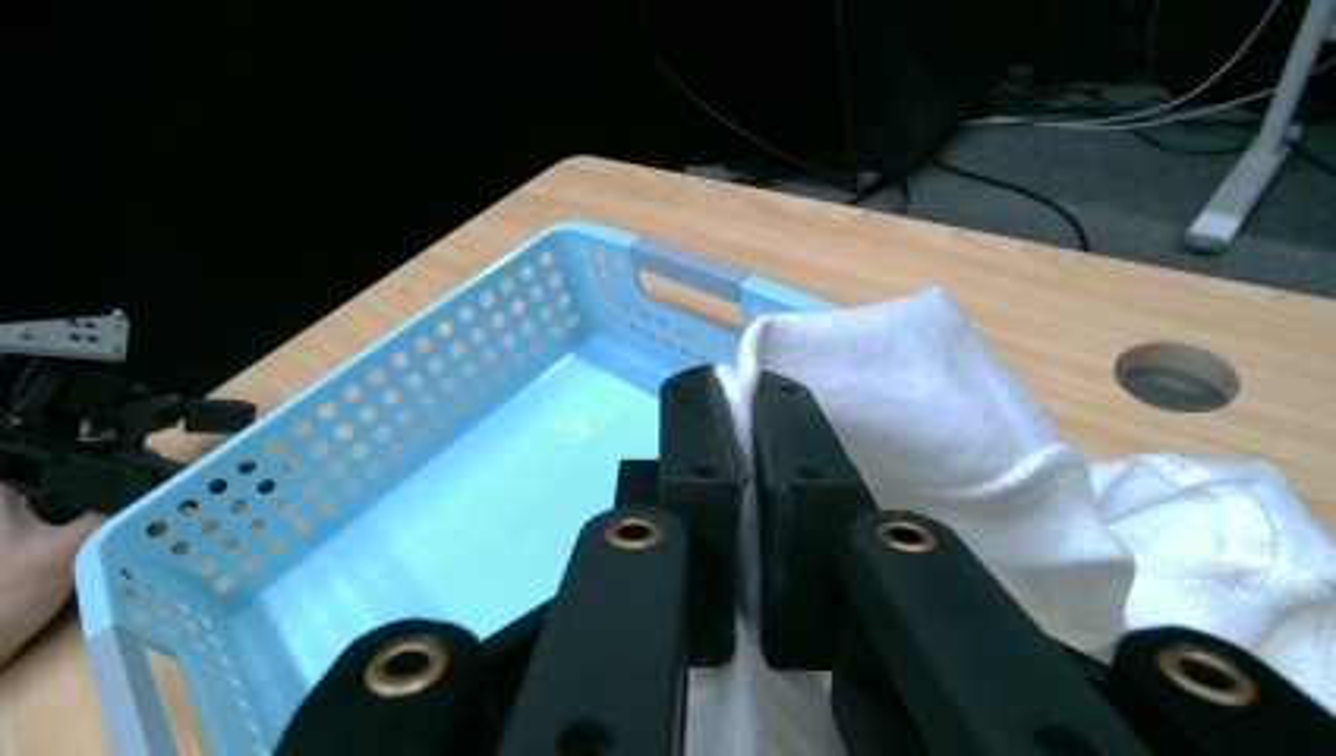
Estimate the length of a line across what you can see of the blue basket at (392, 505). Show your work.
Physical span ≈ 30.0 cm
Edge pixels: (104, 710), (750, 276)
Span in pixels = √((750 − 104)² + (710 − 276)²) = 778 px
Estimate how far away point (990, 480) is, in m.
0.146
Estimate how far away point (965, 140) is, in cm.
172.6
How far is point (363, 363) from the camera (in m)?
0.358
